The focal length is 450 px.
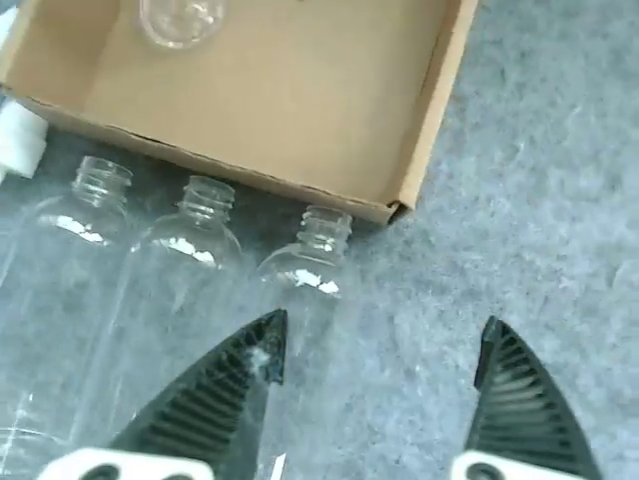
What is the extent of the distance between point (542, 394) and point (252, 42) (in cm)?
18.0

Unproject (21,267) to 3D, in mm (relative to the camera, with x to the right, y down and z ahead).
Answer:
(-130, 11, 189)

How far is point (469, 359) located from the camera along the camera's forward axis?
0.179m

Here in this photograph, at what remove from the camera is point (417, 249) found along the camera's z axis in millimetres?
186

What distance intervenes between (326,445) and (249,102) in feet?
0.479

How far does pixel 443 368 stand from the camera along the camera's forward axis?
7.05 inches

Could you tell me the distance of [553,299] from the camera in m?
0.182

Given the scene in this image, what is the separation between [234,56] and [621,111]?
17.0 centimetres

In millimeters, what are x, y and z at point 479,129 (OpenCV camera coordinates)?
(64, -48, 194)

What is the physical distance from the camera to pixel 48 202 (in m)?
0.194

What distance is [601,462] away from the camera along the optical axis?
17.2 cm

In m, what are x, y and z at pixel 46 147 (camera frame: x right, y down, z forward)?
(-0.124, -0.040, 0.197)

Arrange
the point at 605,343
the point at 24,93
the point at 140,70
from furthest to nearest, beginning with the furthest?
1. the point at 140,70
2. the point at 605,343
3. the point at 24,93

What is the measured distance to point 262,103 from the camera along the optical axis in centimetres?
19.7

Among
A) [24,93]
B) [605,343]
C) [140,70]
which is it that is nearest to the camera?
[24,93]

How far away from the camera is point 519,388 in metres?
0.096

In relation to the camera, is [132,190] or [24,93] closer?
[24,93]

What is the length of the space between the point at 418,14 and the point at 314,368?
0.525 ft

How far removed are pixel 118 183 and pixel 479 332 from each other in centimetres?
15.2

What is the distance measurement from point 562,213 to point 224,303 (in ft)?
0.475

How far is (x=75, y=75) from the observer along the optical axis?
0.187 metres

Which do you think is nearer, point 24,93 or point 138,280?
point 24,93

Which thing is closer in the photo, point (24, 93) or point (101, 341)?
point (24, 93)
